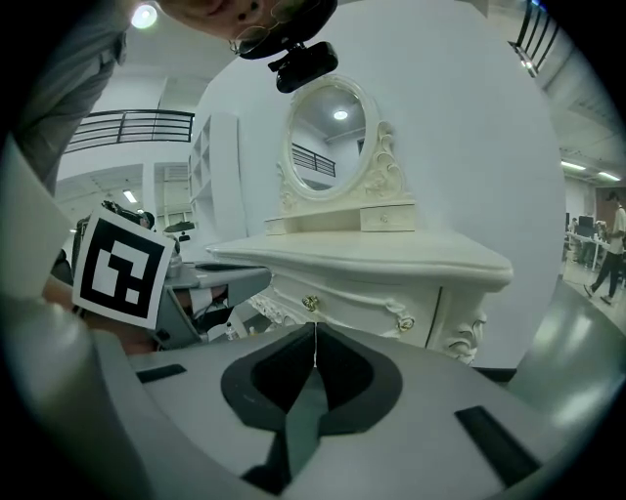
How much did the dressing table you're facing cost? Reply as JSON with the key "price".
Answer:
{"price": "can't tell from the photo"}
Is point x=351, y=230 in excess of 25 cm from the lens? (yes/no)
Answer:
Yes
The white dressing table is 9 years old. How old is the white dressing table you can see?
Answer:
The white dressing table is 9 years old.
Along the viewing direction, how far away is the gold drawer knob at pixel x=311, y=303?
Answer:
27.0 cm
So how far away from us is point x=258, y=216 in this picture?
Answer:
104.7 cm
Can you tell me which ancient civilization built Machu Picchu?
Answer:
The Inca.
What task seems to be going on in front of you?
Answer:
Possibly opening a dressing table drawer.
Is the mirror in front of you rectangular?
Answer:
No, it's oval.
